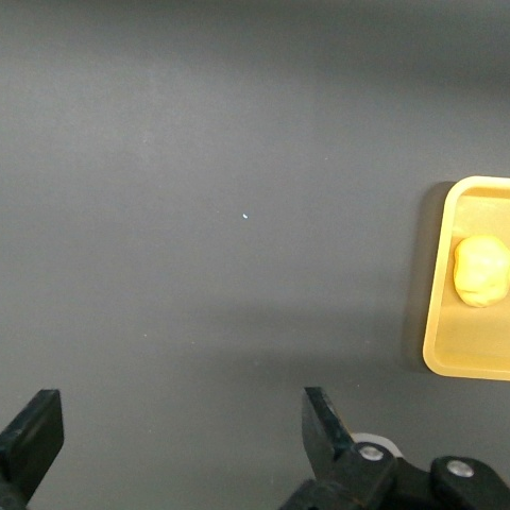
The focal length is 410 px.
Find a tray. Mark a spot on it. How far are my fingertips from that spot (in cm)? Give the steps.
Where the fingertips would meet: at (183, 415), depth ≈ 16.4 cm
Tray: at (438, 340), depth ≈ 55.8 cm
Forward = object depth - fingertip depth = 55.8 - 16.4 = 39.4 cm
Right of the fingertips ≈ 32.2 cm
Down from the fingertips ≈ 4.8 cm
Total distance = √(forward² + right² + down²) = √(39.4² + 32.2² + 4.8²) = 51.1 cm
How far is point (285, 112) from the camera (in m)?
0.526
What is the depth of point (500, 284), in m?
0.502
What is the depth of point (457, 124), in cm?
52.2
